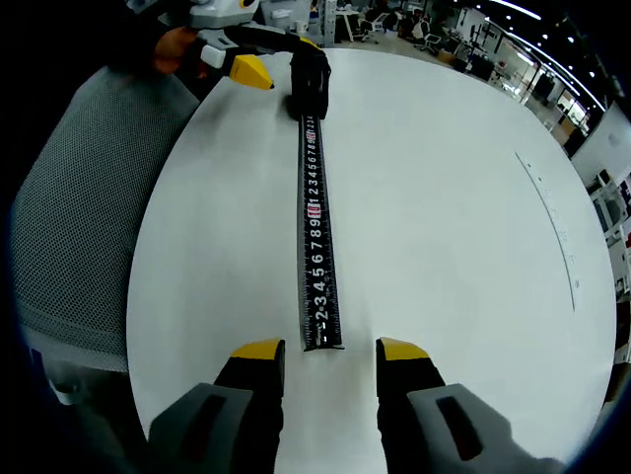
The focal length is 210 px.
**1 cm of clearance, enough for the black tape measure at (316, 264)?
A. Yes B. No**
B

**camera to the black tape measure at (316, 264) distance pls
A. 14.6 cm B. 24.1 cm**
A

